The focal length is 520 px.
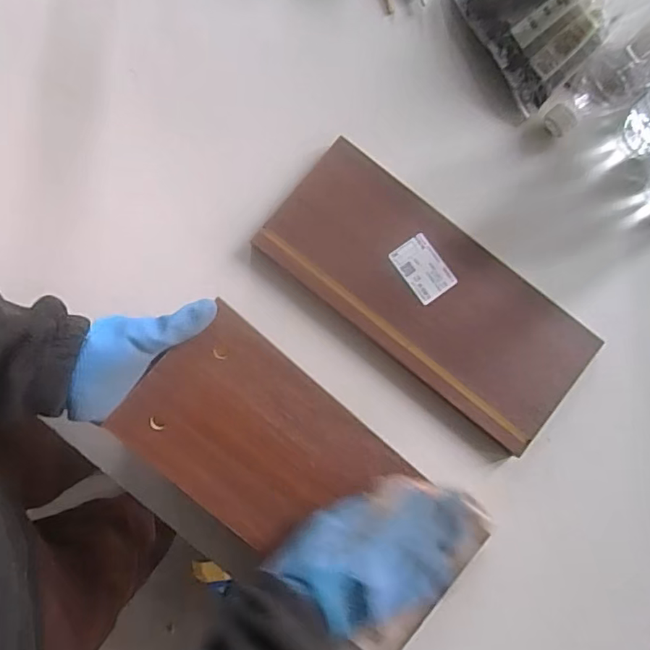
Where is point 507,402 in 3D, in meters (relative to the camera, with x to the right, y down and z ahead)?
(0.170, 0.072, 0.488)

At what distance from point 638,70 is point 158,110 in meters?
0.480

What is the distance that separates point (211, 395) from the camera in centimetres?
43.3

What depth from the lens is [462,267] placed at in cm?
50.6

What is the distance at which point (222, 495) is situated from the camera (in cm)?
43.3

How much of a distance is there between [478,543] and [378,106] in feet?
1.424

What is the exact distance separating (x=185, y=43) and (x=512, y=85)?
13.50 inches

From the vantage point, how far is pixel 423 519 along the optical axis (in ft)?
1.444

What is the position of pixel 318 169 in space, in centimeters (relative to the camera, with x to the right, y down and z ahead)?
(-0.7, -15.2, 51.3)

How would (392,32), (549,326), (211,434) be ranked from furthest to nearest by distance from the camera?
(392,32) → (549,326) → (211,434)

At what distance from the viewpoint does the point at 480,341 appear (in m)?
0.497

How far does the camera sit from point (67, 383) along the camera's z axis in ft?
1.237

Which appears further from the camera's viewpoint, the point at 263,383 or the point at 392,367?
the point at 392,367

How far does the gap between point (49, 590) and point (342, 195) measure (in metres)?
0.495

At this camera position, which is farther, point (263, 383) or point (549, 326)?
point (549, 326)

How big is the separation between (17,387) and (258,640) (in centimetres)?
24.0

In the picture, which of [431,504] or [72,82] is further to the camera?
[72,82]

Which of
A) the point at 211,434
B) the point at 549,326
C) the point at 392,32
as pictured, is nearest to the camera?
the point at 211,434

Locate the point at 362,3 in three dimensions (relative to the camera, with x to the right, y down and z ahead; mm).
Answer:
(39, -340, 554)

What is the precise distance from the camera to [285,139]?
0.534 m

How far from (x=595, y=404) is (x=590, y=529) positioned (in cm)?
16.3

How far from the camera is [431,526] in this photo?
43.9 centimetres

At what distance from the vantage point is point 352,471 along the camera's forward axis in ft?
1.465
